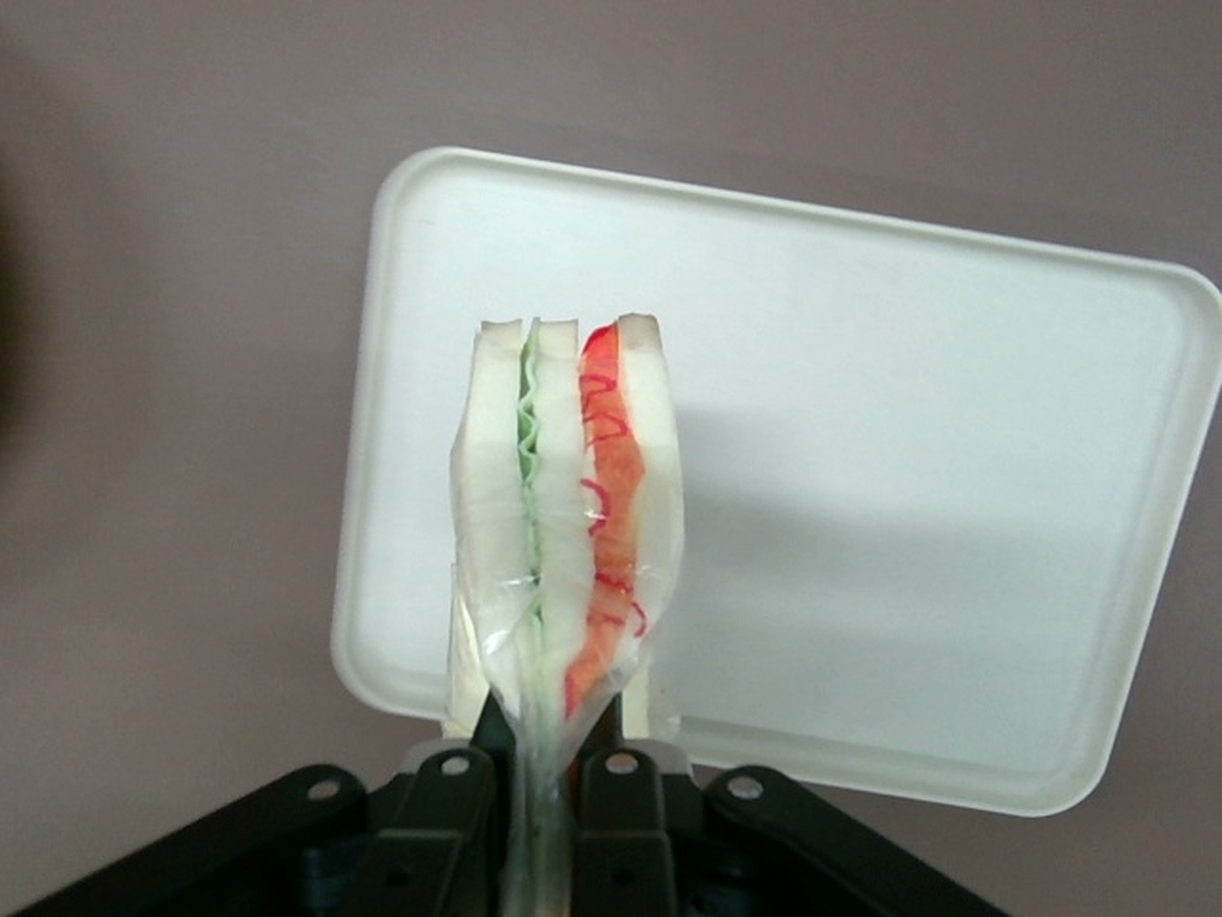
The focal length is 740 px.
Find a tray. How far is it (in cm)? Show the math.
Pixel: (917, 478)
Edges: (720, 765), (813, 205)
Span in the image = sqrt((813 - 720)^2 + (765 - 205)^2) = 568 px
Physical span: about 26.9 cm
Depth = focal length * physical span / span in the image = 740 * 26.9 / 568 = 35.0 cm
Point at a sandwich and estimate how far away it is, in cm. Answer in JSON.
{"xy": [568, 535], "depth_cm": 15.3}
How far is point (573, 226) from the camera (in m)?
0.330
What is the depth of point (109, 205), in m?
0.340
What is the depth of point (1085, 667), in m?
0.354
